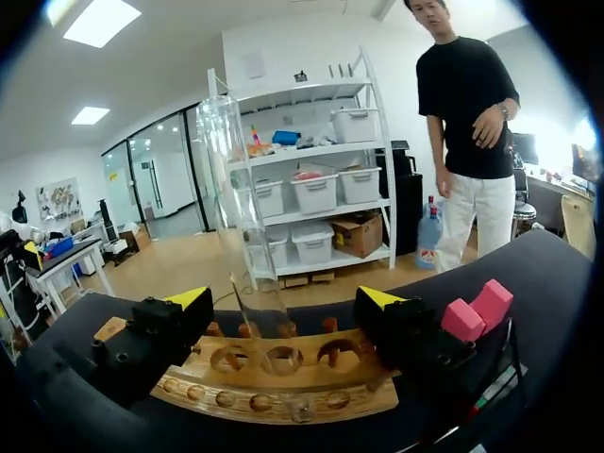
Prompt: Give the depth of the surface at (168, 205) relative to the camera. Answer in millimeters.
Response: about 3756 mm

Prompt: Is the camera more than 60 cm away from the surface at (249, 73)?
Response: yes

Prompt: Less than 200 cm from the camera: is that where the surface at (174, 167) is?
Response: no

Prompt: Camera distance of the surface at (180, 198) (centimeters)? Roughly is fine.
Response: about 366 cm

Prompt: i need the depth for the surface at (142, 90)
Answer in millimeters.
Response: about 2185 mm

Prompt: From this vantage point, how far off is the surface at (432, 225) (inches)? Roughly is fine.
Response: about 48 in

